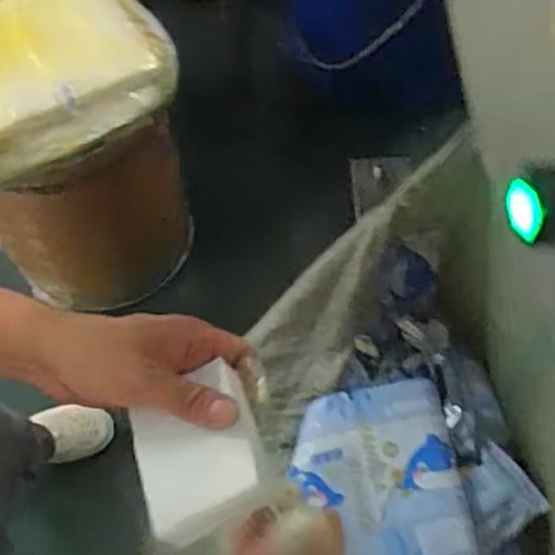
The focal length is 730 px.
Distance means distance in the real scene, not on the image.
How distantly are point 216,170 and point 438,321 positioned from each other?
974 millimetres

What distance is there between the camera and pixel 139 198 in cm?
137.3

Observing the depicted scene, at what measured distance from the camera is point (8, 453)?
895mm

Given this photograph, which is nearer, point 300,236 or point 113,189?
point 113,189

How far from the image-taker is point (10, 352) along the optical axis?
46.6 cm

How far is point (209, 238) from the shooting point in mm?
1766

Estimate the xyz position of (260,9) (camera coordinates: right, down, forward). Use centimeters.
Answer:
(-3.8, -60.4, 166.6)

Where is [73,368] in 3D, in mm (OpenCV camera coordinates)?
(-127, 57, 462)

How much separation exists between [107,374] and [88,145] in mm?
769

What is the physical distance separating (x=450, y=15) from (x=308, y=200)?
101.2cm

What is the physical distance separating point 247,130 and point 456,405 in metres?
1.12

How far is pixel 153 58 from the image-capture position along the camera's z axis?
3.901 feet

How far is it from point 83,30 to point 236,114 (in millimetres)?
627

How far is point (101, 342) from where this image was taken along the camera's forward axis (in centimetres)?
46.2

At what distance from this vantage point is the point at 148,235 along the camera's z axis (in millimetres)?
1439

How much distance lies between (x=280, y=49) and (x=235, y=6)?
148 mm

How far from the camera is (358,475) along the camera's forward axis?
72.3 centimetres

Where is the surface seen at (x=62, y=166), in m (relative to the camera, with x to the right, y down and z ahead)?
(-0.339, -0.175, 1.175)

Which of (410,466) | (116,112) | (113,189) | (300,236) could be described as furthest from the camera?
(300,236)

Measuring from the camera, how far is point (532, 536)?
741 mm

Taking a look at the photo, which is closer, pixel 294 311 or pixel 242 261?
pixel 294 311

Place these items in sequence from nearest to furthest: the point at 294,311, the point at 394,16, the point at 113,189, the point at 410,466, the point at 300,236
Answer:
1. the point at 410,466
2. the point at 294,311
3. the point at 113,189
4. the point at 394,16
5. the point at 300,236

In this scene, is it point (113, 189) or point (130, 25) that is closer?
point (130, 25)
